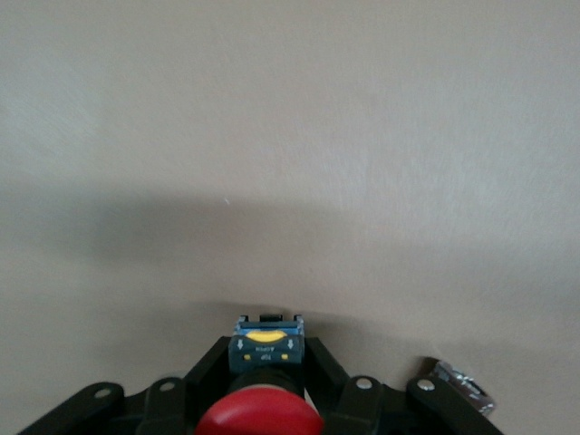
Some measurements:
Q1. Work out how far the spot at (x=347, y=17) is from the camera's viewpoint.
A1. The depth is 16.7 centimeters.

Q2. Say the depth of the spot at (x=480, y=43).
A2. Around 16.9 centimeters.

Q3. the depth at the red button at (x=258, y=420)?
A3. It's roughly 9.2 centimeters from the lens.

